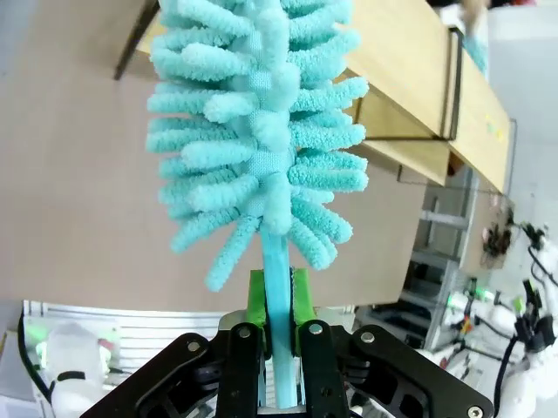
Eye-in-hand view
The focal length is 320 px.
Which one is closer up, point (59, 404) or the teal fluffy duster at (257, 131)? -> the teal fluffy duster at (257, 131)
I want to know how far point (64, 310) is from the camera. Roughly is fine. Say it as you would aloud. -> five hundred sixty-nine millimetres
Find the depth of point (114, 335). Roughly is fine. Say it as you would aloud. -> six hundred thirty-four millimetres
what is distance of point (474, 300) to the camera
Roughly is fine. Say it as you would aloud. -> one thousand six hundred fifty-nine millimetres
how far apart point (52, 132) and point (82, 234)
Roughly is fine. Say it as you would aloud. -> one hundred seventy-eight millimetres
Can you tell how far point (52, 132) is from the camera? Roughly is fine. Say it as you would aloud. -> four hundred five millimetres
